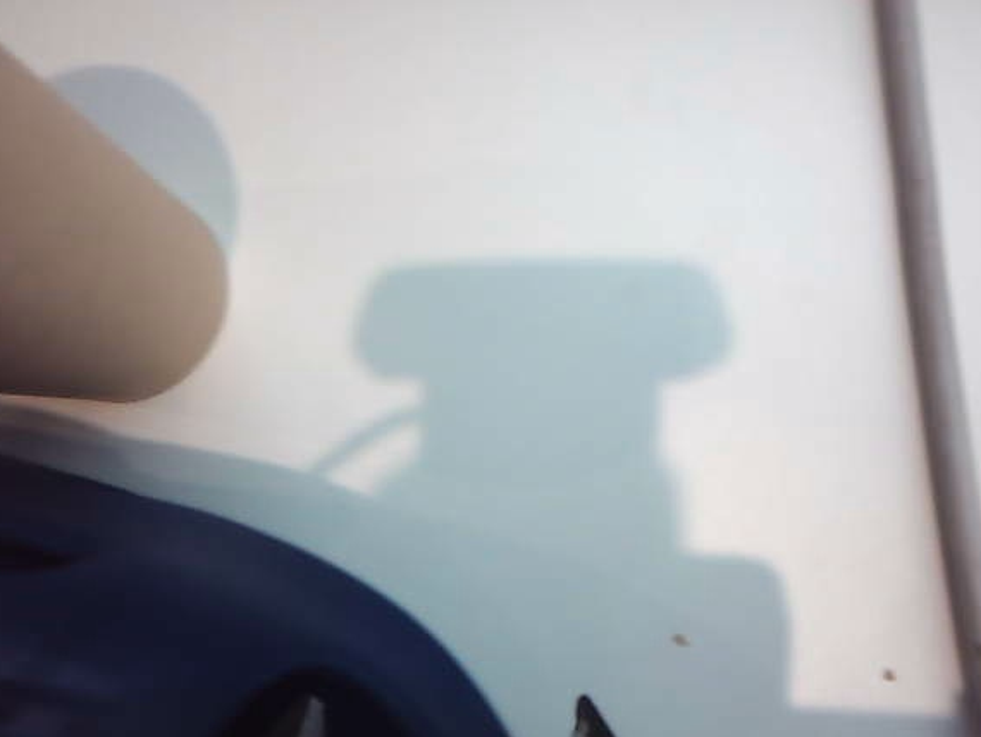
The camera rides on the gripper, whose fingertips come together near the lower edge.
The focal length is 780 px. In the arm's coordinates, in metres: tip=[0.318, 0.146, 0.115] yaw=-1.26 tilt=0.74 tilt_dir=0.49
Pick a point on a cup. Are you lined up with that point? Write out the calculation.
Cup: at (83, 257)
Going straight down, the gripper lands at: (544, 640)
Gap right in the image ≈ -0.066 m
Gap up in the image ≈ 0.065 m
Image right, in the arm's axes = (cos(yaw), sin(yaw)) = (cos(-1.26), sin(-1.26)) = (0.306, -0.952)
Image up, in the arm's axes = (-sin(yaw), cos(yaw)) = (0.952, 0.306)
Move = gap right × image right + gap up × image up = -0.066 × (0.306, -0.952) + 0.065 × (0.952, 0.306) = (0.042, 0.083) m
New position = tip + move = (0.318, 0.146) + (0.042, 0.083) = (0.360, 0.229) m
Length of the move = √(0.042² + 0.083²) = 0.093 m
Lined up (within 0.02 m)? 0.093 ≥ 0.02, so no
